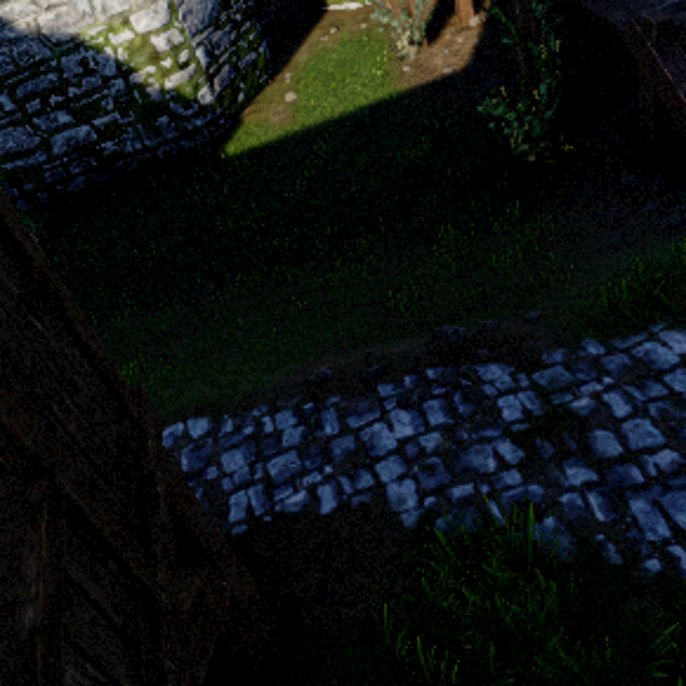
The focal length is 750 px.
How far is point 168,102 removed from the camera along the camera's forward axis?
56.0ft

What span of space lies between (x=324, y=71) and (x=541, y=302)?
1166 cm

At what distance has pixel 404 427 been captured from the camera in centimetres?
760

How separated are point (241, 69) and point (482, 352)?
42.2ft

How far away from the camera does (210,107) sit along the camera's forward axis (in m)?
17.6

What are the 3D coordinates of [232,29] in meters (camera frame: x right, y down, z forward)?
(-2.74, -7.71, 17.51)

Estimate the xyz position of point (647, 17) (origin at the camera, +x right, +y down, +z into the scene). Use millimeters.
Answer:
(4428, -4869, 11347)

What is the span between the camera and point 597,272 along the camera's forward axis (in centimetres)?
1010

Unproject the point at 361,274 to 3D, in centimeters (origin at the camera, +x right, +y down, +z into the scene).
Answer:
(25, -123, 1293)

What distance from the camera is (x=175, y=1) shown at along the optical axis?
51.5ft

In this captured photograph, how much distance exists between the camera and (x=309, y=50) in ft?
65.6

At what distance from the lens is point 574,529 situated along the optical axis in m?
6.39

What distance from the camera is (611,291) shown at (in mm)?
9150

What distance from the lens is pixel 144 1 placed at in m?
15.3
